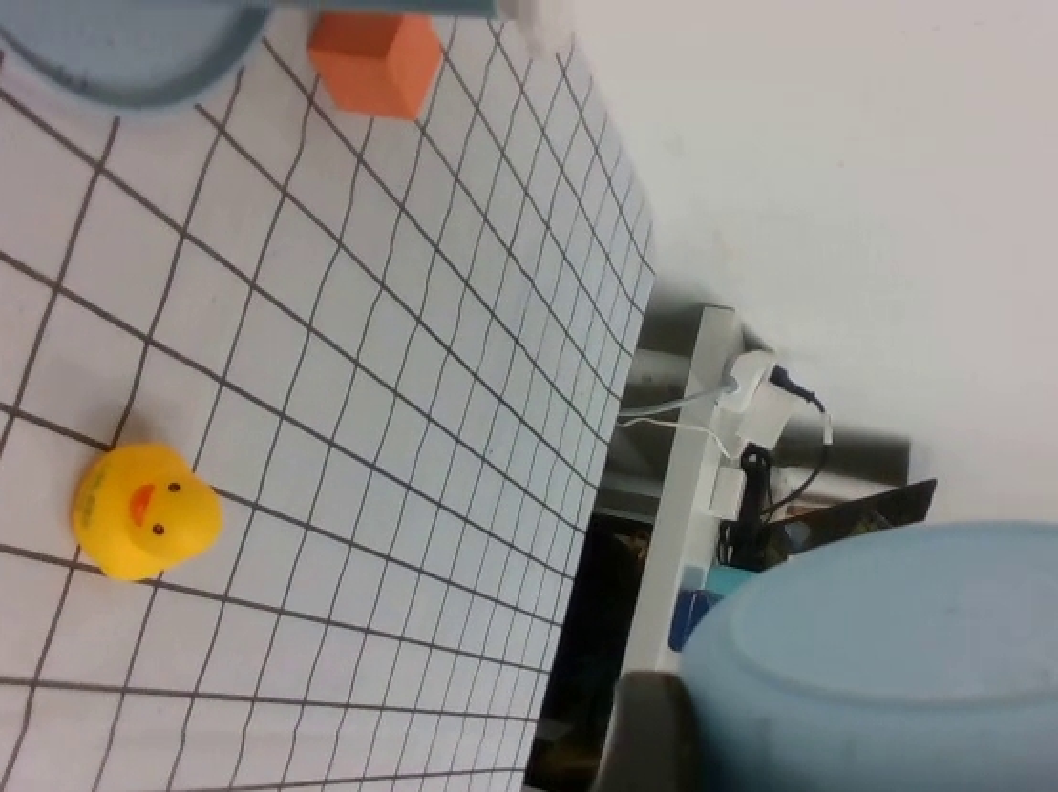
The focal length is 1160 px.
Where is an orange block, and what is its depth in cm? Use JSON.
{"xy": [375, 63], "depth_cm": 48.1}
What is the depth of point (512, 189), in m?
0.694
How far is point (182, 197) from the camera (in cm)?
42.9
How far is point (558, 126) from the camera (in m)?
0.742
